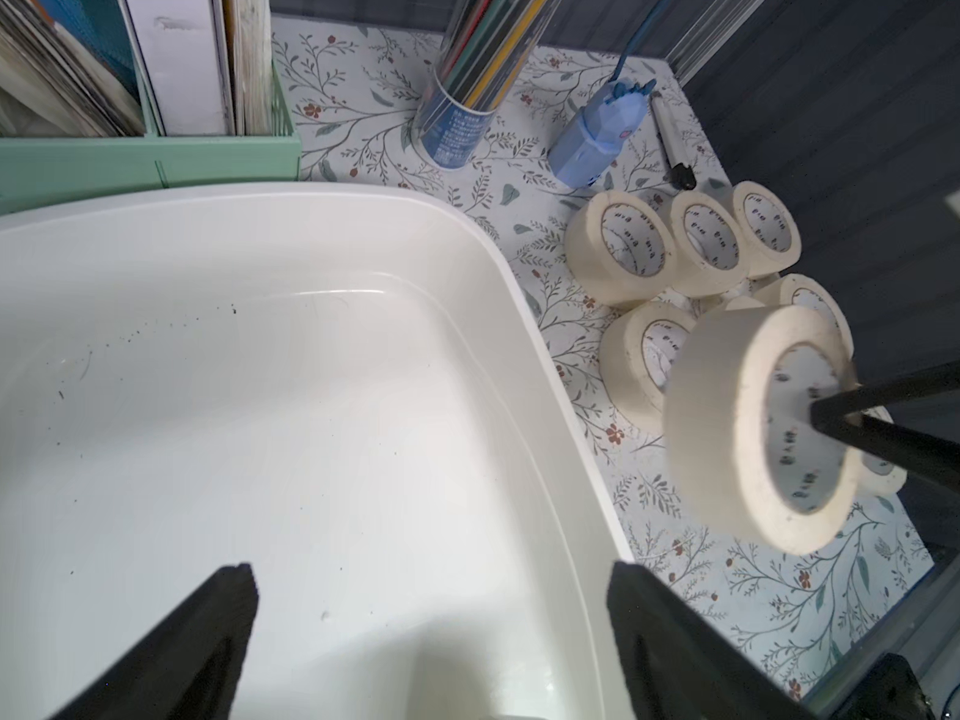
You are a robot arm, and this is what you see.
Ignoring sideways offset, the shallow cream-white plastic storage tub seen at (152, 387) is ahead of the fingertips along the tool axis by 16.7 centimetres.
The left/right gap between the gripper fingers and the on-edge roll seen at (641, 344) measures 19.8 centimetres to the right.
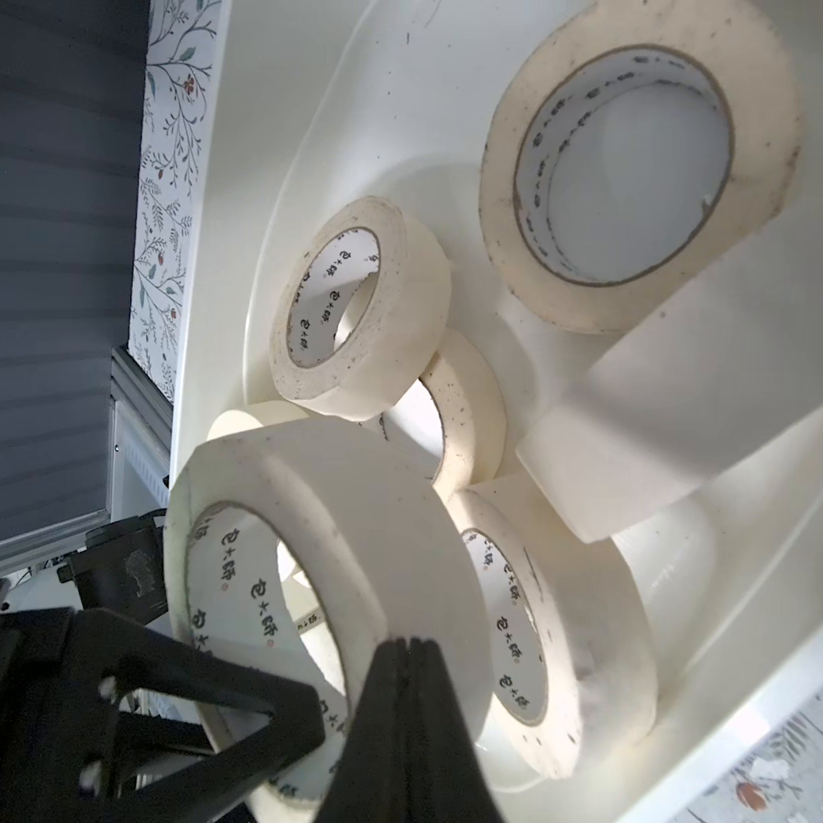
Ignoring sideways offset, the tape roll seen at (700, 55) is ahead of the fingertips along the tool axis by 12.9 centimetres.
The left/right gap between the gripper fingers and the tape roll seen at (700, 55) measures 9.7 centimetres to the right.
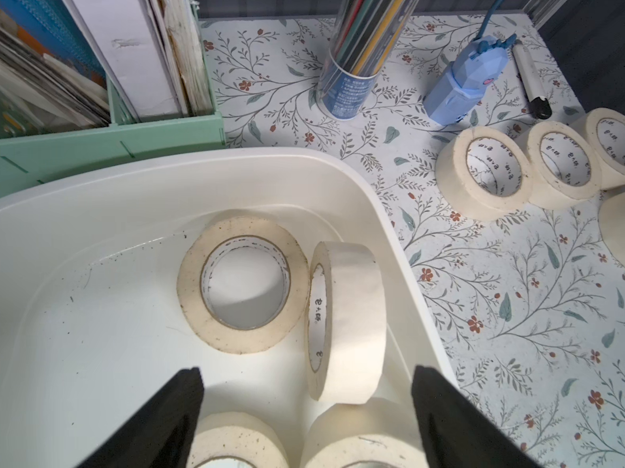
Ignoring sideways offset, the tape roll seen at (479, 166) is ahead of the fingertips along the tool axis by 31.7 centimetres.
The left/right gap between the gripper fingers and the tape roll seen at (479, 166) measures 25.2 centimetres to the right.
